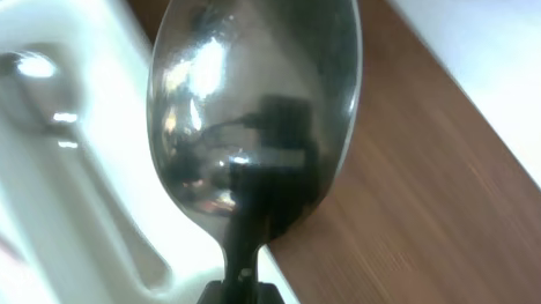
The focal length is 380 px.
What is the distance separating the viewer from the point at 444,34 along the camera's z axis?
1.063 ft

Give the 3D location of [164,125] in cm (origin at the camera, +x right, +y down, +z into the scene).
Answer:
(-2.6, -0.6, 9.0)

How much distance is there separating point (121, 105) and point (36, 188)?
8.4 centimetres

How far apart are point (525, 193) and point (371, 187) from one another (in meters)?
0.119

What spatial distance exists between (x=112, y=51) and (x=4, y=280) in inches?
6.83

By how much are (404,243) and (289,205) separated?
22.1 cm

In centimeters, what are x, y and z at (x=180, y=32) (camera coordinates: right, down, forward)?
(-2.1, -2.8, 8.6)

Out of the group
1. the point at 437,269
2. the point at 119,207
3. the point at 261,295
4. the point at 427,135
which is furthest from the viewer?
the point at 427,135

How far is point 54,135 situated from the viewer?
0.264 metres

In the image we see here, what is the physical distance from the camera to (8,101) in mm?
265

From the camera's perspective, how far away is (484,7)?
0.333 meters

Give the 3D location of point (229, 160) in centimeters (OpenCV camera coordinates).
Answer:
(-0.9, 0.2, 8.5)

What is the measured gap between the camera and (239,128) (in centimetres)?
8.5

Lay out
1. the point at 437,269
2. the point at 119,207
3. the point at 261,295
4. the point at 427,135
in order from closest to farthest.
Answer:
the point at 261,295, the point at 119,207, the point at 437,269, the point at 427,135

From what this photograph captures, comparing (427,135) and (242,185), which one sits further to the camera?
(427,135)

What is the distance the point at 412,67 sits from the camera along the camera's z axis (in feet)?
1.030

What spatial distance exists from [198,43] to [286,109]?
25mm

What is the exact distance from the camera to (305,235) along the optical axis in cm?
27.4

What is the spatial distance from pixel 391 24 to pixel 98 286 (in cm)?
30.1

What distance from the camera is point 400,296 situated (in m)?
0.272

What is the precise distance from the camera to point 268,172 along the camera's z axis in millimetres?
85

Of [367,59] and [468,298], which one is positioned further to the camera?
[367,59]
